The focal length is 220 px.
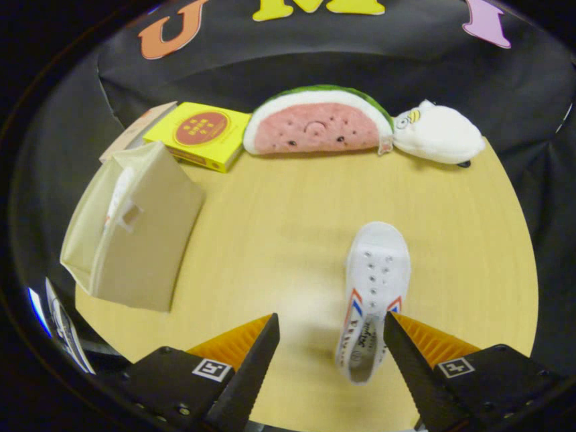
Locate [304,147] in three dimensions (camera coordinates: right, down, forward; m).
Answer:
(0.026, -0.149, 0.393)

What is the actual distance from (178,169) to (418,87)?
24.70 inches

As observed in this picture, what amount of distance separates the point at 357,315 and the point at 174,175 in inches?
13.97

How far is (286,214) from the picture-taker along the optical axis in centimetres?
35.9

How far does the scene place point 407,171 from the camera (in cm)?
36.9

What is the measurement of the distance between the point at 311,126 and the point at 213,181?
0.239 meters

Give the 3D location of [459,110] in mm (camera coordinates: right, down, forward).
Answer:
(487, -387, 418)

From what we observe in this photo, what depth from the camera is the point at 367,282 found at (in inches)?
9.43

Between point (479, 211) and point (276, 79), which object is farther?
point (276, 79)

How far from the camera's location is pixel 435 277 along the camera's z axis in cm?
24.2

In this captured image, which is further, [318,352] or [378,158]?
[378,158]

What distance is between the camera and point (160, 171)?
28.4 centimetres

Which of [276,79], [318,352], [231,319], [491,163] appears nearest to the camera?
[318,352]

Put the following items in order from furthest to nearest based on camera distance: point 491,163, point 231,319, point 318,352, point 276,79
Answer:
point 276,79, point 491,163, point 231,319, point 318,352

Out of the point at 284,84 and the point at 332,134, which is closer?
the point at 332,134

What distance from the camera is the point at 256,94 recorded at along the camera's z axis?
566mm

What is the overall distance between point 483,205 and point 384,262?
0.908 ft

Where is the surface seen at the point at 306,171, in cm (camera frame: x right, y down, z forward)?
(3.3, -9.8, 41.2)

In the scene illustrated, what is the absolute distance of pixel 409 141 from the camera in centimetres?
33.4

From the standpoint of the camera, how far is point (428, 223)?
296mm

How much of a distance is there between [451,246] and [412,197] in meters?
0.123

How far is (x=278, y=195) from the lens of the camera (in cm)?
38.9

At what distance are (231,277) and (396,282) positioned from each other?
23.7cm
